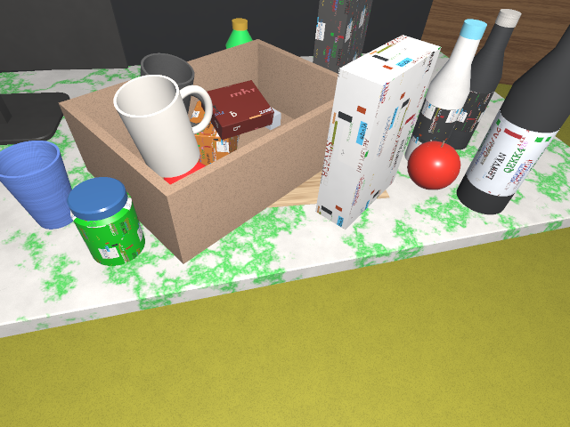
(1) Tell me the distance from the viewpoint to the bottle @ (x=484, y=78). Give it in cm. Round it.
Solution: 59
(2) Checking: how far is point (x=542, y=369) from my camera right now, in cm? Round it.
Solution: 118
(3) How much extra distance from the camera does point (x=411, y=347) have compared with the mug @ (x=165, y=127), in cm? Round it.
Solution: 80
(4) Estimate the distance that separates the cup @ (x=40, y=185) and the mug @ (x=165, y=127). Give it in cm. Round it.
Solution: 18
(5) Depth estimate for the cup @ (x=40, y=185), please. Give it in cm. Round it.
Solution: 44
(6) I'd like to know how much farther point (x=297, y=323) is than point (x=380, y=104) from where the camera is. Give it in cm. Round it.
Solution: 86
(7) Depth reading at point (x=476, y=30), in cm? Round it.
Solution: 49
